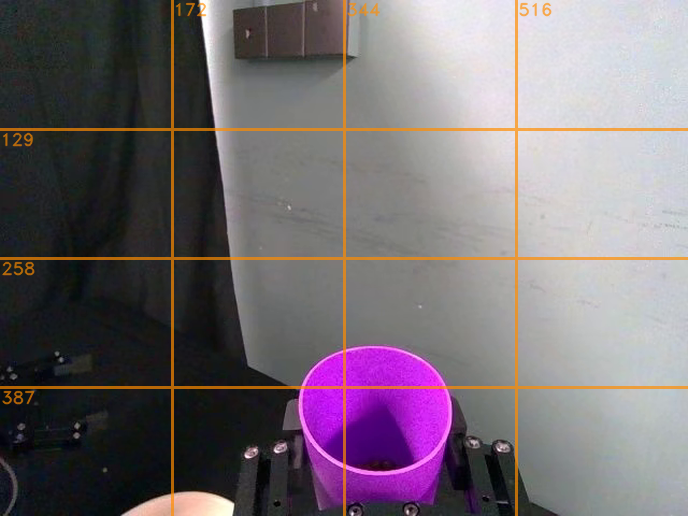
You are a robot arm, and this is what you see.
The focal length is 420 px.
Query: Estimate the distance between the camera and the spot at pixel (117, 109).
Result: 81cm
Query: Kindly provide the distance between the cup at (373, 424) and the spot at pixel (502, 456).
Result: 5cm
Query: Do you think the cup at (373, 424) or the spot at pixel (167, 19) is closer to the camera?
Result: the cup at (373, 424)
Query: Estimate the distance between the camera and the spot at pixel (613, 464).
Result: 69cm
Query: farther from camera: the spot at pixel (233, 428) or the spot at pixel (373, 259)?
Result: the spot at pixel (373, 259)
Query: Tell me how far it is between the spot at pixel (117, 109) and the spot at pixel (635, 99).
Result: 86cm
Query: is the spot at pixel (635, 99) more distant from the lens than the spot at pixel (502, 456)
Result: yes
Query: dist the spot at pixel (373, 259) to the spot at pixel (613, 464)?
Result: 53cm
